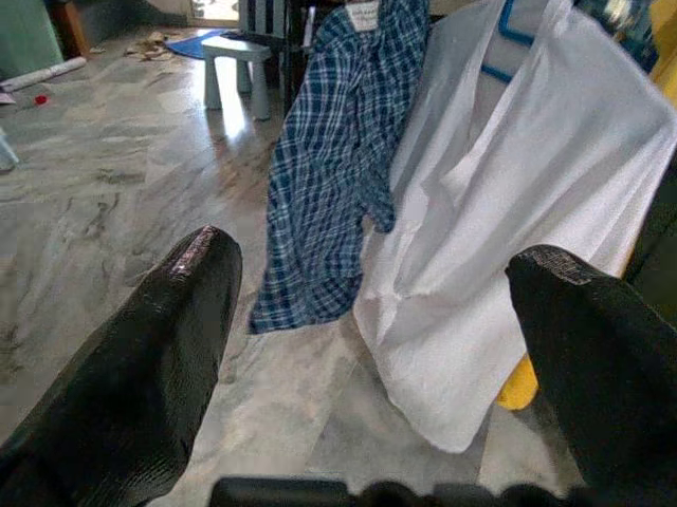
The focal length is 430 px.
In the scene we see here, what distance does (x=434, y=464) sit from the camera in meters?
0.843

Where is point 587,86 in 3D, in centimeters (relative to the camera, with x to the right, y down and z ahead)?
(24.7, -16.1, 42.1)

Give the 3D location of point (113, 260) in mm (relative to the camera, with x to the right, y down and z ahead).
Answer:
(-640, 33, 1221)

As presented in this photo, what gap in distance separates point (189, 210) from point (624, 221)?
1246mm

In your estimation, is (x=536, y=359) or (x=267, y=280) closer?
(x=536, y=359)

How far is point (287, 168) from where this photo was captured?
436 millimetres

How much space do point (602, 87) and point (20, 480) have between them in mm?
501

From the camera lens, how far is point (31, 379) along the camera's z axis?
0.934 meters

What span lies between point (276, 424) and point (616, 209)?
73.1 centimetres

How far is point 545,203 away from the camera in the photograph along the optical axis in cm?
48.2

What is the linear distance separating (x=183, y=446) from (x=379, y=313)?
2.256 feet

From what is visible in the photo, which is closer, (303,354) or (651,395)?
(651,395)

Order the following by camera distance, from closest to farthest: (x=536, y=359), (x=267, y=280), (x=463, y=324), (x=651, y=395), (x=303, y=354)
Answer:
(x=651, y=395) → (x=536, y=359) → (x=267, y=280) → (x=463, y=324) → (x=303, y=354)

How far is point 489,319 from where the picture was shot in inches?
22.91

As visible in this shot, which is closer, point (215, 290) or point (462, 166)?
point (215, 290)

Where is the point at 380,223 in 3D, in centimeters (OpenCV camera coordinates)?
(6.1, -3.7, 62.2)

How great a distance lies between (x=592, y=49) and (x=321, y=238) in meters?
0.349

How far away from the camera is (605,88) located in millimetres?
411

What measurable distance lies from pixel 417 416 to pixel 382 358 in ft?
0.380

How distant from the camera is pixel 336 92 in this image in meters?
0.435

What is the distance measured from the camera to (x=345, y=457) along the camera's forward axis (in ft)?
2.767

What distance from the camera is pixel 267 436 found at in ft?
2.846

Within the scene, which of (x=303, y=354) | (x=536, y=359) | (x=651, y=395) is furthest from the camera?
(x=303, y=354)
